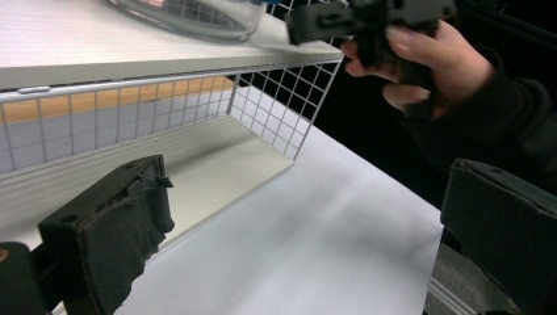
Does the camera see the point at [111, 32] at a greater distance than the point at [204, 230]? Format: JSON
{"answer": false}
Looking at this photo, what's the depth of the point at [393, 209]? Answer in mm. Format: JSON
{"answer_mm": 484}
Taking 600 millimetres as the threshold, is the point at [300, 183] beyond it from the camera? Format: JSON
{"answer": false}
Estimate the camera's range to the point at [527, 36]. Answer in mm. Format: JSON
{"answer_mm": 876}
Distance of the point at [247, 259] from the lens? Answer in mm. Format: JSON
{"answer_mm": 309}
